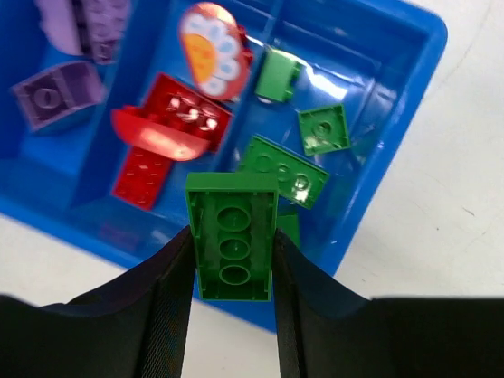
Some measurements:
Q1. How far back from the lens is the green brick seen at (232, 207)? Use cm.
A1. About 12.8 cm.

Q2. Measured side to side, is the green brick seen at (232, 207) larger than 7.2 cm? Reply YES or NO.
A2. NO.

